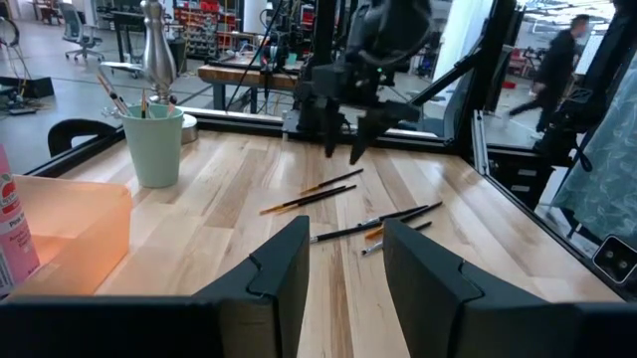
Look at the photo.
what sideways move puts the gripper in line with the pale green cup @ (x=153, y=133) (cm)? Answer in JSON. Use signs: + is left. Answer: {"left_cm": 23.8}
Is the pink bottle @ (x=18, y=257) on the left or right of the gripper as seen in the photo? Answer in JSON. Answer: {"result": "left"}
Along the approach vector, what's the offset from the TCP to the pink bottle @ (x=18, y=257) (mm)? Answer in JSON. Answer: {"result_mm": 127}
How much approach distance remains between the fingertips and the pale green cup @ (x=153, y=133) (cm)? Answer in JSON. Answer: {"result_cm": 33.5}
